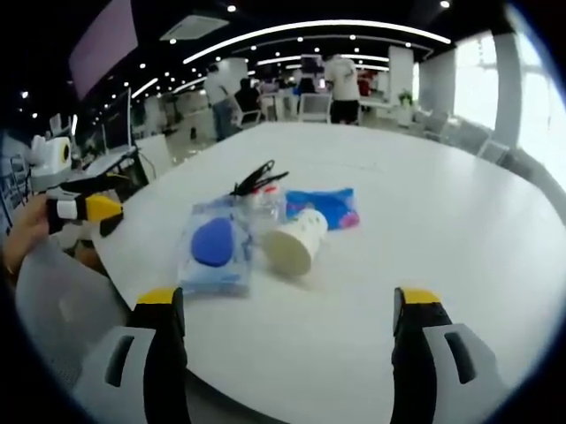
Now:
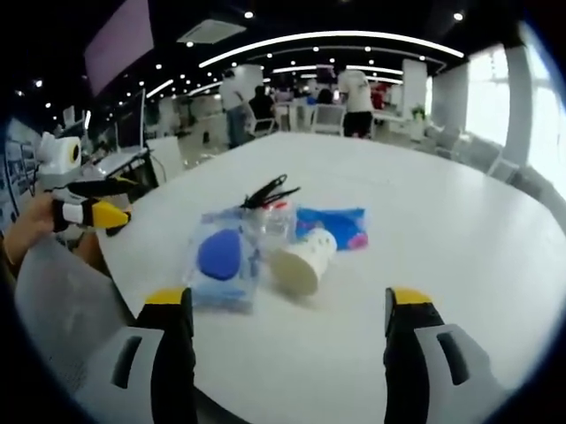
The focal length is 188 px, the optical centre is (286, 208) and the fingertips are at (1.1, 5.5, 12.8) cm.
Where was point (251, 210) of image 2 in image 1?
[242, 197]
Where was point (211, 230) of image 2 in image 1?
[203, 219]
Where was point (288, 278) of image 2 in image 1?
[281, 260]
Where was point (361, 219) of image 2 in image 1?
[350, 198]
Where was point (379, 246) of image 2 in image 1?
[370, 226]
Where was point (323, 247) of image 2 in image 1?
[313, 226]
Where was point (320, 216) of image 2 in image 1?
[310, 198]
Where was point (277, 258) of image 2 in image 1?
[269, 240]
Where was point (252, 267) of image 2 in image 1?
[245, 252]
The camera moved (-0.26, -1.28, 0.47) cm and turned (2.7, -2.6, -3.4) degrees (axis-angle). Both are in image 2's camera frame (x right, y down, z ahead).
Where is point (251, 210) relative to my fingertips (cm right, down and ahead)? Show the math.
Same point in image 1: (242, 197)
Lens distortion: small
With the camera's turn undone = (242, 197) rotated by (-2.7, 2.6, 3.4) degrees = (251, 204)
Disparity in y = 204 − 210 = -6 px, too small to triangulate
Depth ≈ 37.3 cm
Right of the camera ≈ -7.1 cm
Down from the camera ≈ 0.4 cm
Offset = (right, down, depth) − fingertips = (-7.1, 0.4, 37.3) − (1.1, 5.5, 12.8) = (-8.2, -5.1, 24.5) cm
Between the fingers? no
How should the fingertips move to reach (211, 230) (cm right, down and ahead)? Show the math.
Same point in image 1: (203, 219)
Lens distortion: small
With the camera's turn undone = (203, 219) rotated by (-2.7, 2.6, 3.4) degrees = (212, 223)
Disparity in y = 223 − 230 = -7 px, too small to triangulate
Depth ≈ 34.0 cm
Right of the camera ≈ -14.5 cm
Down from the camera ≈ 4.2 cm
Offset = (right, down, depth) − fingertips = (-14.5, 4.2, 34.0) − (1.1, 5.5, 12.8) = (-15.6, -1.3, 21.2) cm
Between the fingers? no
